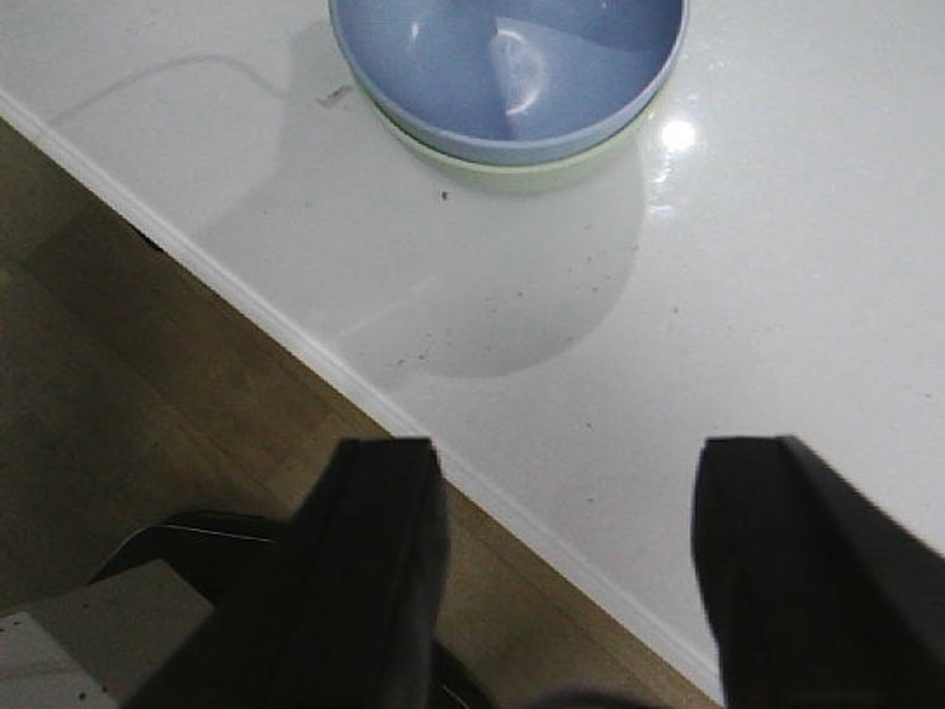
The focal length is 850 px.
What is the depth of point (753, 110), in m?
0.401
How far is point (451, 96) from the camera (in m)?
0.379
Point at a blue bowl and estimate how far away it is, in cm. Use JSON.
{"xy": [510, 40], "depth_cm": 39.3}
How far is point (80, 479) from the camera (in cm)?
111.9
